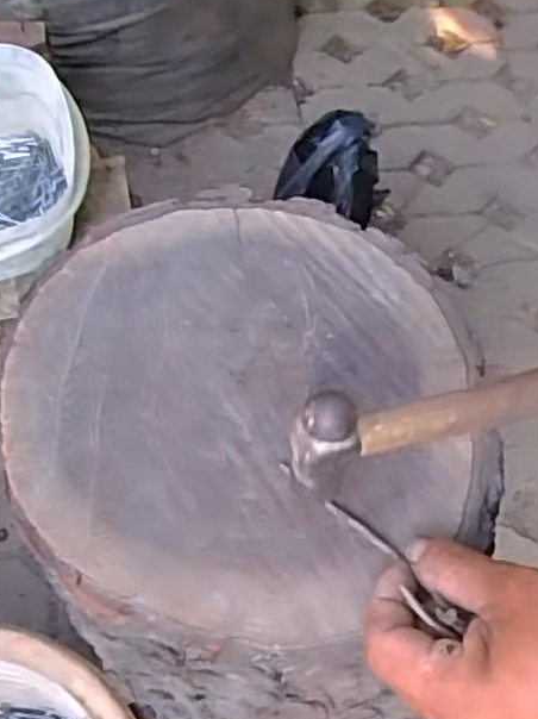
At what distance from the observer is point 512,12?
3.847ft

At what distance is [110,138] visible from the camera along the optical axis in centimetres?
94.8

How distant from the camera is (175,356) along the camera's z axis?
0.424 metres

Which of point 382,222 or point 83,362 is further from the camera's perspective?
point 382,222

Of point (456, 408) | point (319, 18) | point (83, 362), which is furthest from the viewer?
point (319, 18)

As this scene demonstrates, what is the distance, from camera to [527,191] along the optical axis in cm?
100.1

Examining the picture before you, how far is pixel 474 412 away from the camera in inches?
13.40

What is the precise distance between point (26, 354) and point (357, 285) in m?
0.187

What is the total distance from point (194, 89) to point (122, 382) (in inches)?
24.44

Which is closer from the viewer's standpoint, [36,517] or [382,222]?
[36,517]

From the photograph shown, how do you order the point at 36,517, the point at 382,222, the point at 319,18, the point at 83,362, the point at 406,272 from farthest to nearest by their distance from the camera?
the point at 319,18, the point at 382,222, the point at 406,272, the point at 83,362, the point at 36,517

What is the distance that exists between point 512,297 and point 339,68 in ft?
1.309

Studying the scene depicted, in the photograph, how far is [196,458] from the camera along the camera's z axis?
39.6cm

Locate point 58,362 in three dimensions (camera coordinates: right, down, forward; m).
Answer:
(-0.113, 0.002, 0.419)

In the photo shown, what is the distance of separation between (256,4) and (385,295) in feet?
1.955

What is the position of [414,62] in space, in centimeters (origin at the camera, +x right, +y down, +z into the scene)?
(19.9, -40.7, 110.1)

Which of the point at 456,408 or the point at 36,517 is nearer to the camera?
the point at 456,408

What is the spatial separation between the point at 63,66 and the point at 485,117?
54.6cm

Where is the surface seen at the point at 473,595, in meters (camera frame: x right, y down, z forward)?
(0.083, 0.097, 0.331)

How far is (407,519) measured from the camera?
1.285ft

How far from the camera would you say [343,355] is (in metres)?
0.429

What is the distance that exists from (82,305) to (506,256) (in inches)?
25.27

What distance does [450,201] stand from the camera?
983mm
